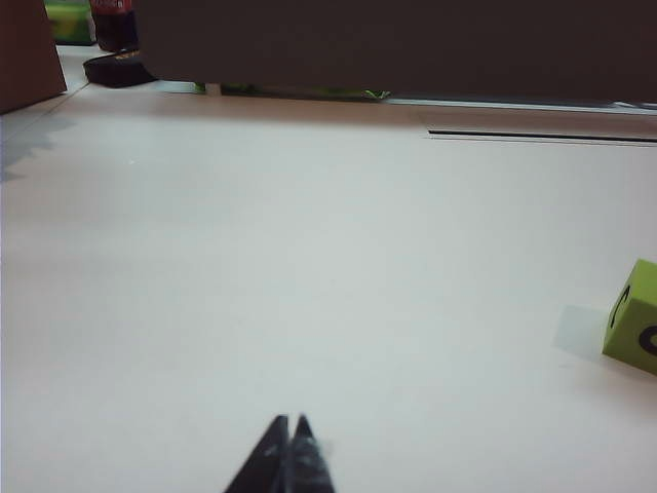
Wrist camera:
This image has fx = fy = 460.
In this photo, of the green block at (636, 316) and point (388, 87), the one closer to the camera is the green block at (636, 316).
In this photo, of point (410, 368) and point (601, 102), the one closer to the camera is point (410, 368).
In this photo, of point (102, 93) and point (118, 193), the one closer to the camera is point (118, 193).
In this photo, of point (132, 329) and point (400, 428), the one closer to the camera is point (400, 428).
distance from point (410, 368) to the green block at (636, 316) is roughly 143mm
